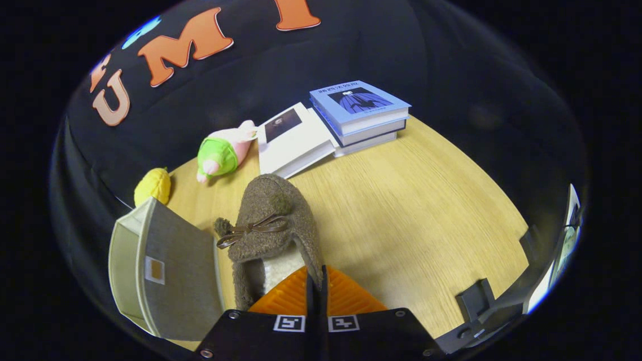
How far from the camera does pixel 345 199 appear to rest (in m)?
0.33

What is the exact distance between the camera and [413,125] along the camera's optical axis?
1.520 feet

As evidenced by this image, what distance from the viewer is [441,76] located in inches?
21.18

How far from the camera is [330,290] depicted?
3.78 inches

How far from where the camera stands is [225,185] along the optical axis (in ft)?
1.41

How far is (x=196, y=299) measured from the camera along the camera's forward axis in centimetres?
16.6

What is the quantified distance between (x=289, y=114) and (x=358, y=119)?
250 millimetres

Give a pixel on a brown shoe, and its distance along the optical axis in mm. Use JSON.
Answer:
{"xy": [274, 223], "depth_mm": 150}

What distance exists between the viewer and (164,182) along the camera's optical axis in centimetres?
45.8

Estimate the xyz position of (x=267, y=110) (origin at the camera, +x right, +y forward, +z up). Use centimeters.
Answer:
(-21.1, 66.7, 32.3)

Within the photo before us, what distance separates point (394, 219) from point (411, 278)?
11.3 cm

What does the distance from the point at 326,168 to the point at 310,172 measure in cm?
3.4

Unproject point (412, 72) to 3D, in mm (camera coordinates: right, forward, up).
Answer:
(389, 588, 537)

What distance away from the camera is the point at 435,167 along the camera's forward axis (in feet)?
1.10

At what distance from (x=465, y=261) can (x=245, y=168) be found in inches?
20.71

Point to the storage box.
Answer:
(164, 271)

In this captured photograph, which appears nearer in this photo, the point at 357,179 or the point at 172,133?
the point at 357,179

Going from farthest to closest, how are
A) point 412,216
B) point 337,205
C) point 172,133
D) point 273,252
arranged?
point 172,133 → point 337,205 → point 412,216 → point 273,252

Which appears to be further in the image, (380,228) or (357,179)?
(357,179)
